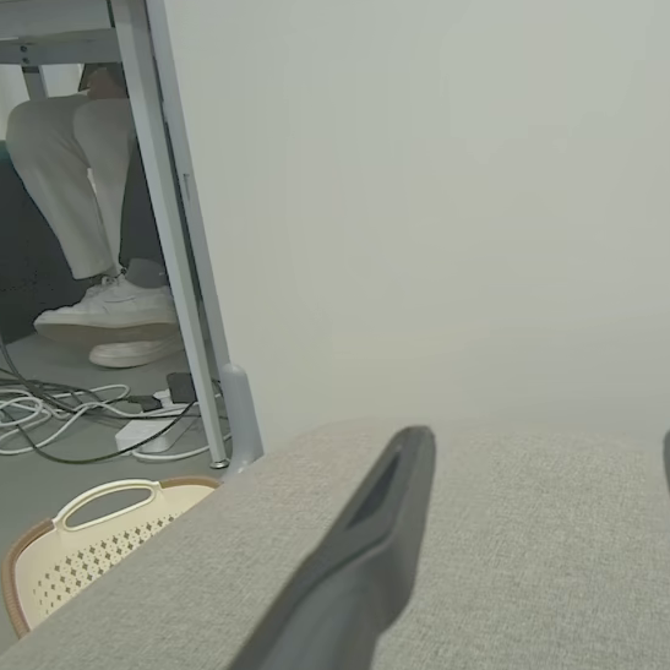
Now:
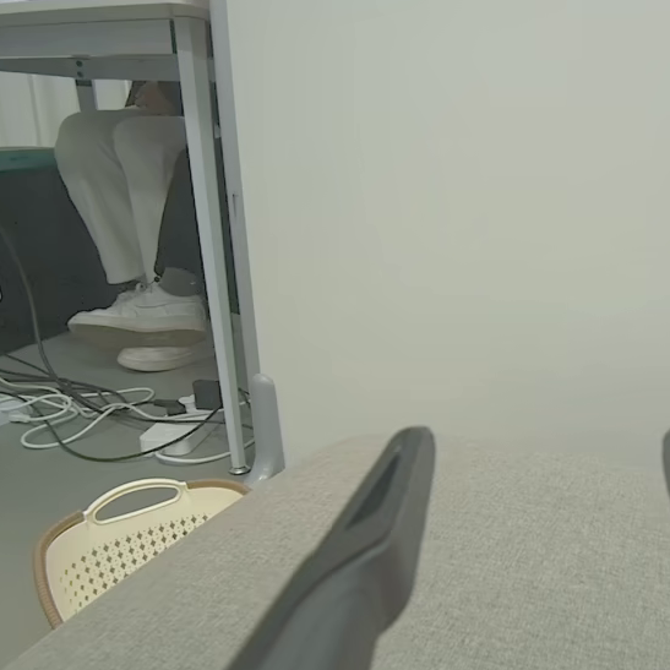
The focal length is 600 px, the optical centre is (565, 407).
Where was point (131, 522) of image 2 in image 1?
[105, 526]
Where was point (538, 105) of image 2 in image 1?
[500, 57]
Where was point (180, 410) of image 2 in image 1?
[156, 406]
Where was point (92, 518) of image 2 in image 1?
[62, 525]
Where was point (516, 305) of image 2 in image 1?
[491, 275]
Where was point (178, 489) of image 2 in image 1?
[151, 489]
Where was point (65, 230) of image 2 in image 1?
[23, 226]
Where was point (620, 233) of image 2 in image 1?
[596, 191]
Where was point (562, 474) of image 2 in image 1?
[545, 454]
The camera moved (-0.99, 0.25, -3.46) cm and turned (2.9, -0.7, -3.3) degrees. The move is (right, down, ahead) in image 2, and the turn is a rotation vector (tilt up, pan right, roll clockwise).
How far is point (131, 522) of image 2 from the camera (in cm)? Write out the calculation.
Match in image 1: (105, 526)
Lens distortion: too large to triangulate
Depth by eye ≈ 76.2 cm
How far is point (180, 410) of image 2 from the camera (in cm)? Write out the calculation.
Match in image 1: (156, 406)
Lens distortion: too large to triangulate
Depth by eye ≈ 126.4 cm
